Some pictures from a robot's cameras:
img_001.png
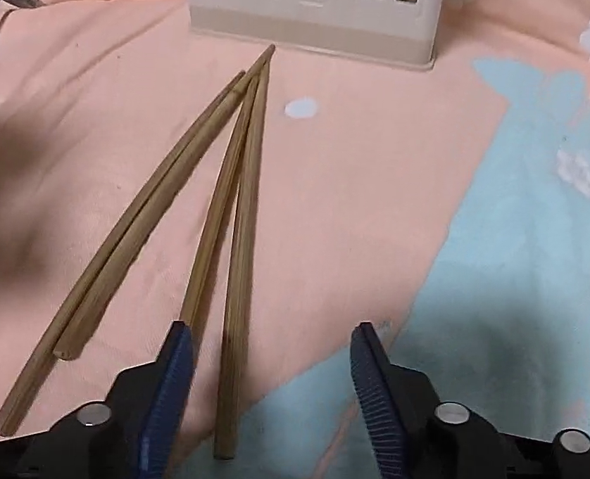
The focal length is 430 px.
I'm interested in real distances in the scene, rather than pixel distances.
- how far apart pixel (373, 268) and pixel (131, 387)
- 11.1 cm
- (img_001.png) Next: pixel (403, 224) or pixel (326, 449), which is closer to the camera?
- pixel (326, 449)
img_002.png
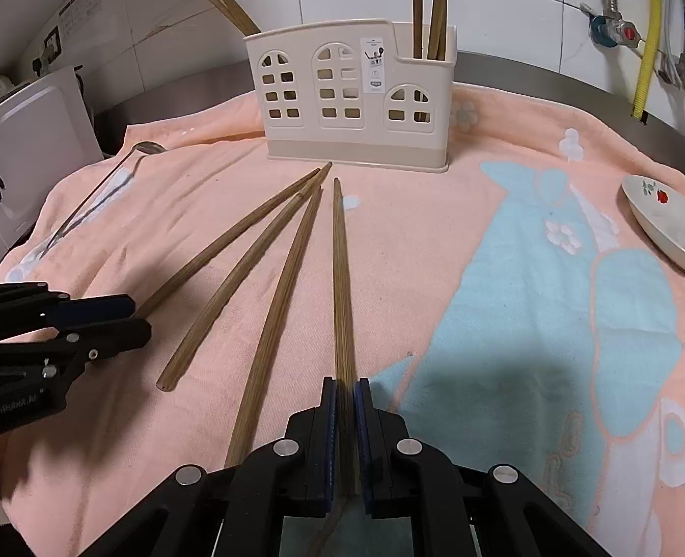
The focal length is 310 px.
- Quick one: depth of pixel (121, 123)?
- 45.1 cm
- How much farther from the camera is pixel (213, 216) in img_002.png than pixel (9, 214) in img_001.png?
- 5.8 cm
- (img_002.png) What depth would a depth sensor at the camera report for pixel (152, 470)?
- 9.9 cm
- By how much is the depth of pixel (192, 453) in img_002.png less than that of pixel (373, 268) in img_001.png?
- 6.6 cm
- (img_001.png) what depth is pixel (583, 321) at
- 15.4 cm
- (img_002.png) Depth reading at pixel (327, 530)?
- 8.4 cm
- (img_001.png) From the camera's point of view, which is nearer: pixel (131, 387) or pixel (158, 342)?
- pixel (131, 387)
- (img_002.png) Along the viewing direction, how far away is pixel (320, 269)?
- 18.2 cm
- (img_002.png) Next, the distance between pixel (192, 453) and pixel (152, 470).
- 2.3 cm
